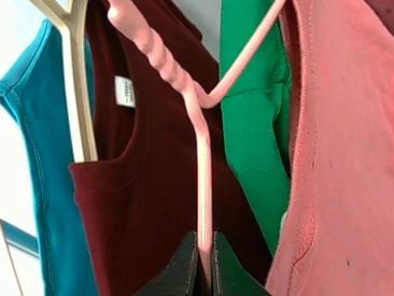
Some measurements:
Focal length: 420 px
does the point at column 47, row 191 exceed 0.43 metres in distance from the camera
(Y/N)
N
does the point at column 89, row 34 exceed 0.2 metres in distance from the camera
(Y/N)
Y
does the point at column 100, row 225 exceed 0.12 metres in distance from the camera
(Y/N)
Y
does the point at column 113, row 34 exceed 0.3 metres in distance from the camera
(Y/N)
Y
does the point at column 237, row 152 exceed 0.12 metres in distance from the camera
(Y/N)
Y
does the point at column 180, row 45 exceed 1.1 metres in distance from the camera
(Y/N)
N
